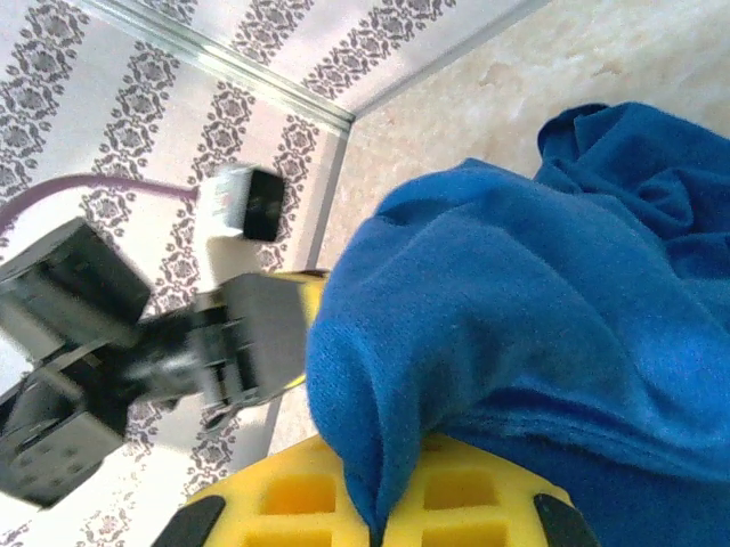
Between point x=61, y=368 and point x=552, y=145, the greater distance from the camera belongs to point x=552, y=145.
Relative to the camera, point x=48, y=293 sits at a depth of 23 centimeters.
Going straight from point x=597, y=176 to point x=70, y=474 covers 39 centimeters.
